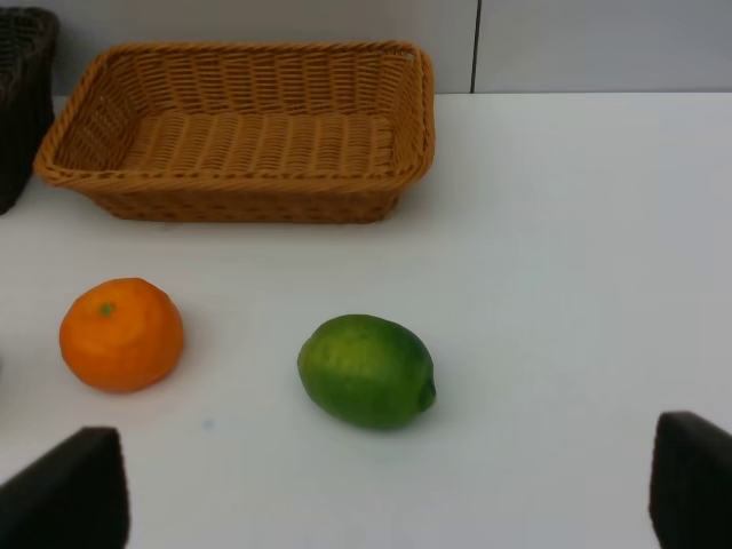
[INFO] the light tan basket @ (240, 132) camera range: 633 mm
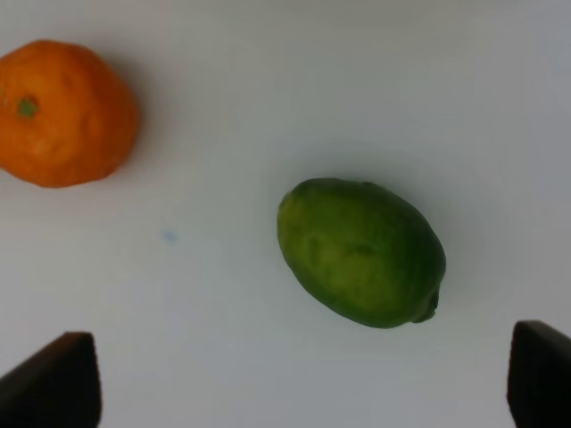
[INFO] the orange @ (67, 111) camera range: 240 mm
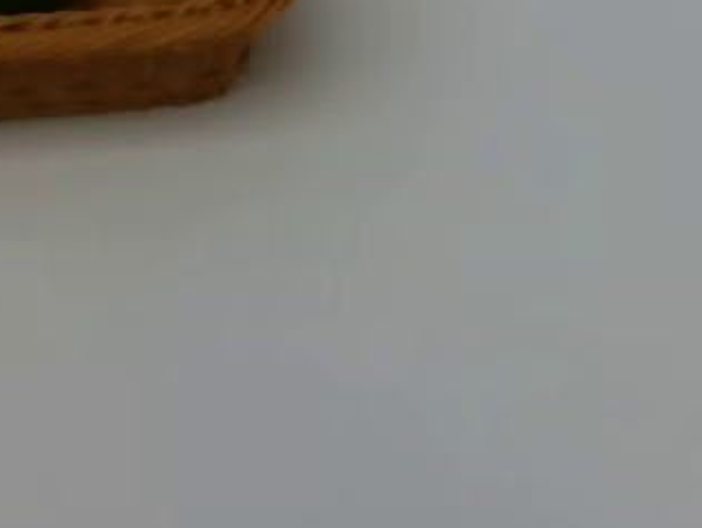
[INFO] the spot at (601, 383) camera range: 449 mm
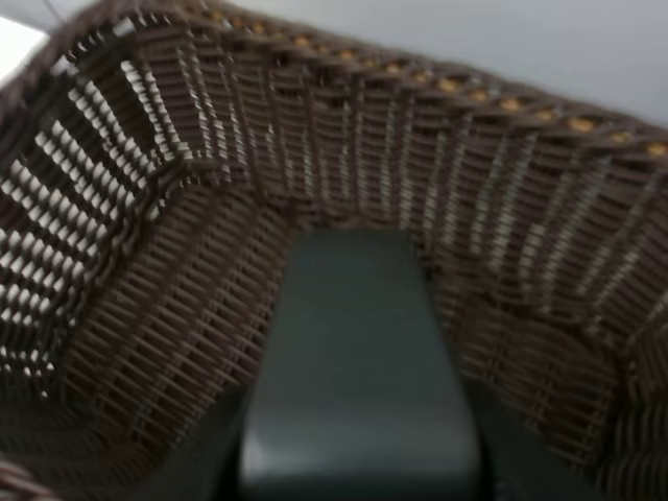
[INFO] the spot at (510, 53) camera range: 335 mm
